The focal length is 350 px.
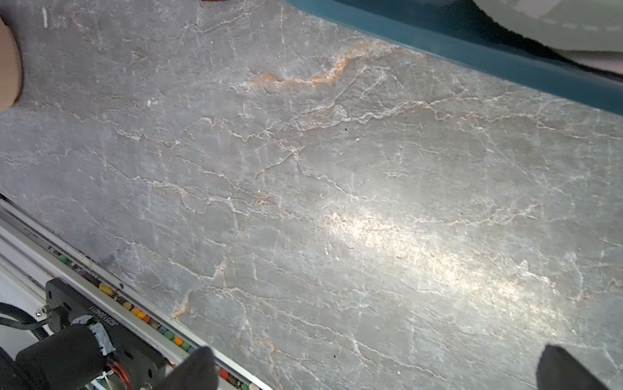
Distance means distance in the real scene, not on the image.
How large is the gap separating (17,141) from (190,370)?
482mm

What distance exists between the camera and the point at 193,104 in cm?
29.4

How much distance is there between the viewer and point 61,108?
0.397m

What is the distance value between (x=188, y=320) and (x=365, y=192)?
0.761ft

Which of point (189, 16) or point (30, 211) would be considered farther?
point (30, 211)

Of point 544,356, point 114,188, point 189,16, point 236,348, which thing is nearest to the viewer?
point 544,356

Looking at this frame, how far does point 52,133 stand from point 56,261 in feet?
0.519

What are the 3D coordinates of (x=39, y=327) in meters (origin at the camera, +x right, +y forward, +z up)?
(-0.317, 0.490, -0.145)

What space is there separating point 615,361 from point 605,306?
30 mm

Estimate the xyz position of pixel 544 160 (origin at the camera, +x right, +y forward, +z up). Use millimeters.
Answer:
(124, 166, 17)

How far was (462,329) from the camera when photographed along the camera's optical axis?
21.3 centimetres

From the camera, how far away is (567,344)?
0.593 ft

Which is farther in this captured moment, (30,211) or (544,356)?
(30,211)

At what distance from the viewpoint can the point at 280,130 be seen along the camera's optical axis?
0.254 m

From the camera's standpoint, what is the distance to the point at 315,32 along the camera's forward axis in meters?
0.221

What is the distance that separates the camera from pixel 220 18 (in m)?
0.259

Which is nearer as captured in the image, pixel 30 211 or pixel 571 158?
pixel 571 158

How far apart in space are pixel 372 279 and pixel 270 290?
94mm

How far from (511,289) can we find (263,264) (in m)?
0.185

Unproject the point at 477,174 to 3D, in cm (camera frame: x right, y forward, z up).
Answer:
(9.6, 18.6, 1.1)

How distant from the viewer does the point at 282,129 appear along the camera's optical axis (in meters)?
0.253

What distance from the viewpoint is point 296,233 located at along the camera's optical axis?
0.268 m

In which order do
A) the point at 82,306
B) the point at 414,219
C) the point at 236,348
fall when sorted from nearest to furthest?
the point at 414,219, the point at 236,348, the point at 82,306
